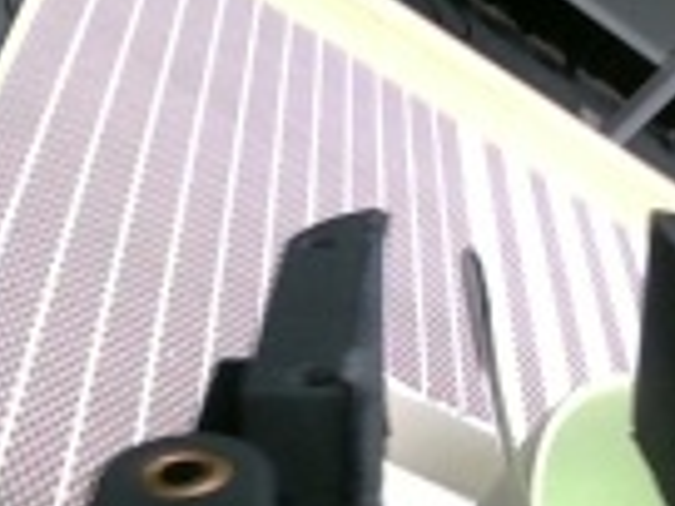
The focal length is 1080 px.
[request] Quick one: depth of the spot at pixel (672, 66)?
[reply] 216.1 cm
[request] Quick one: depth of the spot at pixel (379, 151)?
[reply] 36.0 cm
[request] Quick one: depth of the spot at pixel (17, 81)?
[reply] 27.4 cm
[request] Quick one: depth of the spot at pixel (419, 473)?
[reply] 26.0 cm
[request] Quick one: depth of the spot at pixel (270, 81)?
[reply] 34.7 cm
